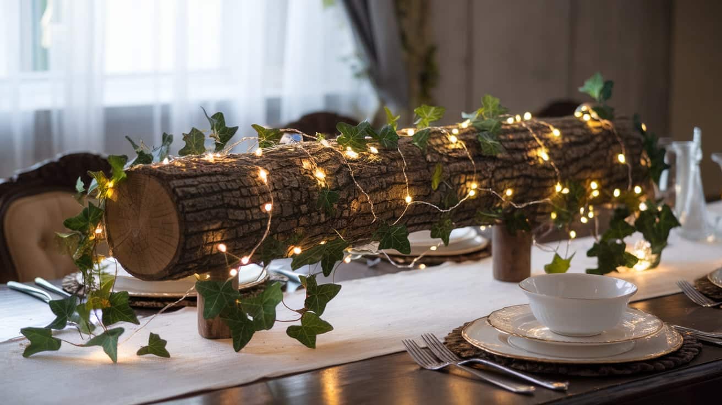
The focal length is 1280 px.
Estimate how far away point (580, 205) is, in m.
2.209
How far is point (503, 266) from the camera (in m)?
2.124
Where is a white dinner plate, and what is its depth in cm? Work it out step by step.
Position in the image: (509, 349)
Endpoints: (461, 334), (676, 349)
Span in pixels = sqrt((676 - 461)^2 + (349 - 334)^2) = 216 px
Physical span ≈ 28.0 cm
Depth = focal length * physical span / span in pixels = 1280 * 28.0 / 216 = 165.9 cm
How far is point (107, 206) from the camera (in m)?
1.748
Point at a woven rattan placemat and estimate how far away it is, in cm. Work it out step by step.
Position in the image: (580, 369)
Endpoints: (444, 343), (691, 360)
Span in pixels = sqrt((691 - 444)^2 + (360 - 343)^2) = 248 px
Physical span ≈ 31.2 cm
Depth = focal length * physical span / span in pixels = 1280 * 31.2 / 248 = 161.0 cm
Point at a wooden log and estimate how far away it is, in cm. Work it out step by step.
Position in the image: (235, 192)
Endpoints: (109, 229), (640, 146)
Span in pixels = sqrt((640 - 109)^2 + (229 - 146)^2) = 537 px
Physical span ≈ 76.0 cm
Depth = focal length * physical span / span in pixels = 1280 * 76.0 / 537 = 181.2 cm
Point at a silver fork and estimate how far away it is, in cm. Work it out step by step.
Position in the image: (457, 360)
Endpoints: (421, 337), (565, 390)
Span in pixels = sqrt((565 - 421)^2 + (390 - 337)^2) = 153 px
Physical span ≈ 20.0 cm
Depth = focal length * physical span / span in pixels = 1280 * 20.0 / 153 = 167.3 cm
